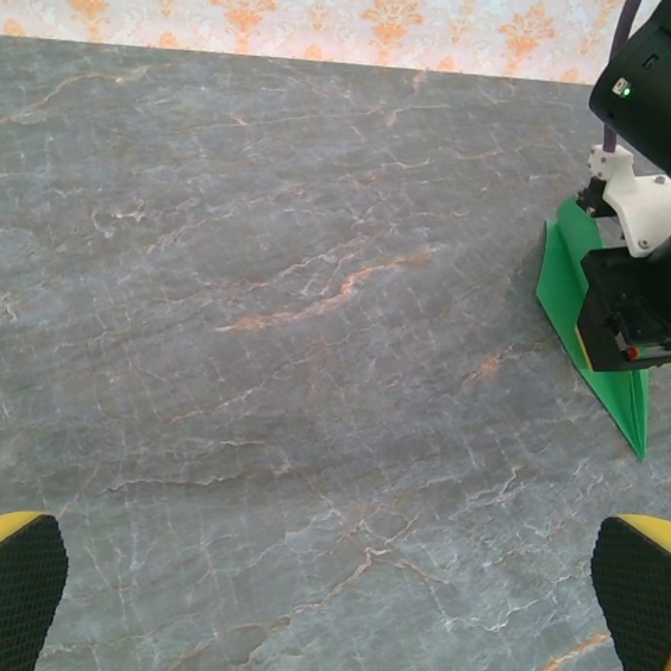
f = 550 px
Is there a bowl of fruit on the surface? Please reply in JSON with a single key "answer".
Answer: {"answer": "no"}
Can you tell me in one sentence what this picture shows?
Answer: A robot arm on the right holds a folded green object over a grey marble-patterned surface, with patterned wallpaper at the top and the dark and yellow tips of a gripper in the lower corners.
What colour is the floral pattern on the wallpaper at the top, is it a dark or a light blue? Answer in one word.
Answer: Orange
Give me the fingertip distance to the paper plane at <564, 280>. In inches, please. Digits only.
Answer: 15.2
